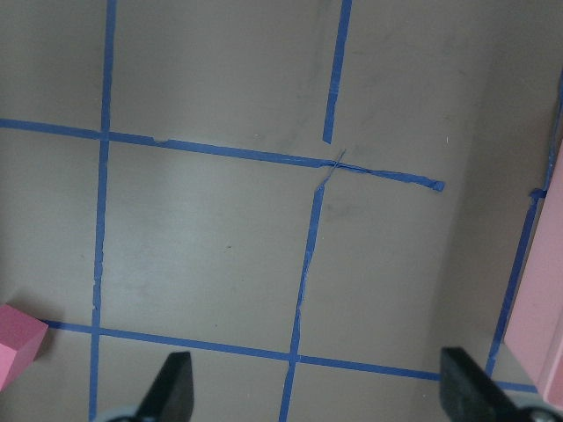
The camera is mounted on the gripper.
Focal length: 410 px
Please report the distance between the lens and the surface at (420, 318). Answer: Approximately 48.0 cm
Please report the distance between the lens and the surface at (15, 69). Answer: Approximately 43.7 cm
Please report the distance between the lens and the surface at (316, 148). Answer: Approximately 44.4 cm
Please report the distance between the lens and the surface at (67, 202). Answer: Approximately 46.4 cm
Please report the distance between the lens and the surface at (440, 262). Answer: Approximately 46.5 cm
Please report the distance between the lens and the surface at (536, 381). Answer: Approximately 40.2 cm
